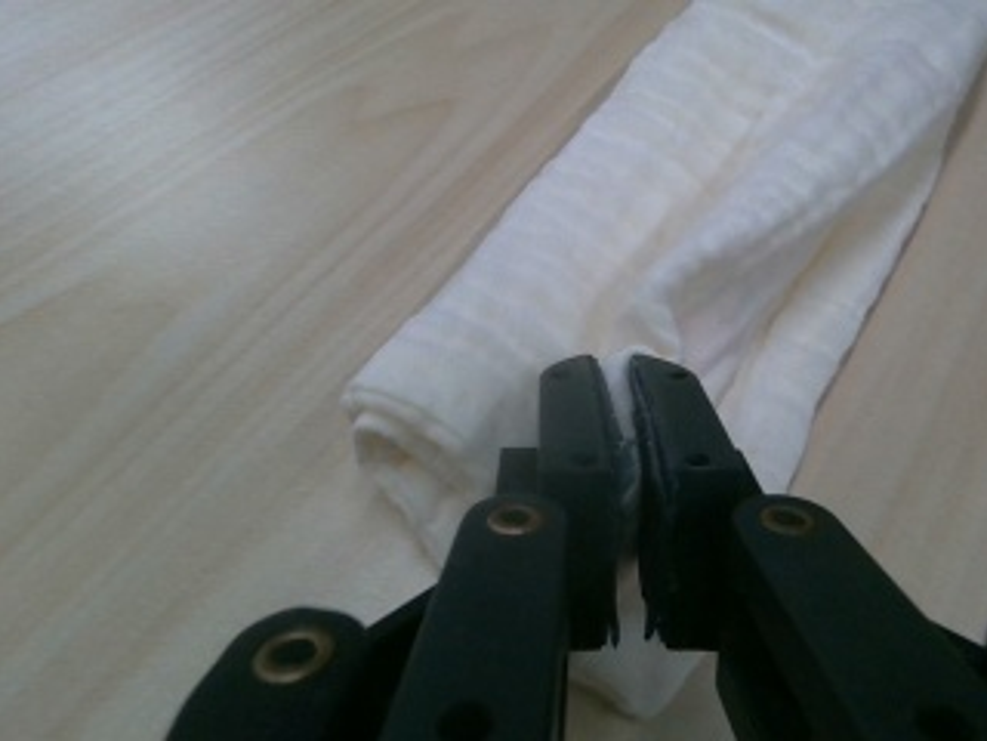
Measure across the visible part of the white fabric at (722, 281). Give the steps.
Actual size ≈ 7.7 cm
Edge pixels: (568, 144), (831, 377)
Apparent size = sqrt((831 - 568)^2 + (377 - 144)^2) = 351 px
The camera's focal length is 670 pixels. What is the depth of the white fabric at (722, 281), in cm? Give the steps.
Distance from the camera = focal length * actual size / apparent size = 670 * 7.7 / 351 = 14.7 cm
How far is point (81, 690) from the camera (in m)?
0.099
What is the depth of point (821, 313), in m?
0.130
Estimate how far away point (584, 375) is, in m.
0.098
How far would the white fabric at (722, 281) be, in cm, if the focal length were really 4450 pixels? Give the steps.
Distance from the camera = focal length * actual size / apparent size = 4450 * 7.7 / 351 = 97.6 cm
